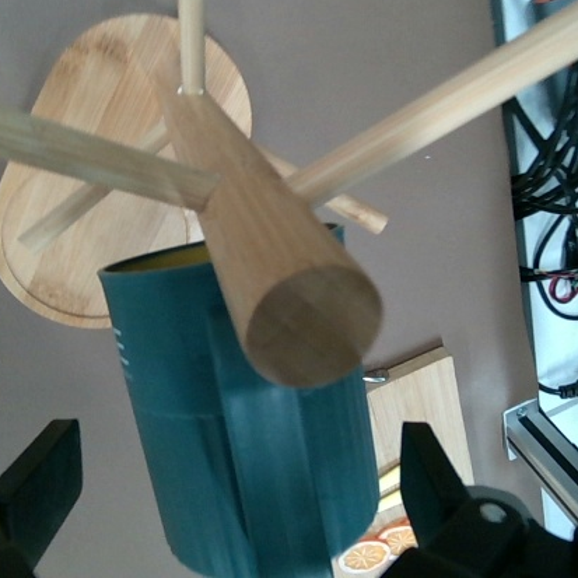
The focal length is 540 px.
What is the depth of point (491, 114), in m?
0.416
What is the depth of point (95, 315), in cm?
38.9
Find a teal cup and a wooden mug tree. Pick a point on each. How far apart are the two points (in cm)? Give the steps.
Teal cup: at (262, 466), depth ≈ 13.7 cm
Wooden mug tree: at (305, 308), depth ≈ 8.6 cm
Gap across the image ≈ 4.7 cm
Depth gap = 13.7 - 8.6 = 5.1 cm
Total distance = sqrt(gap across the image^2 + depth gap^2) = sqrt(4.7^2 + 5.1^2) = 6.9 cm
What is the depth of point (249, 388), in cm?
13.2
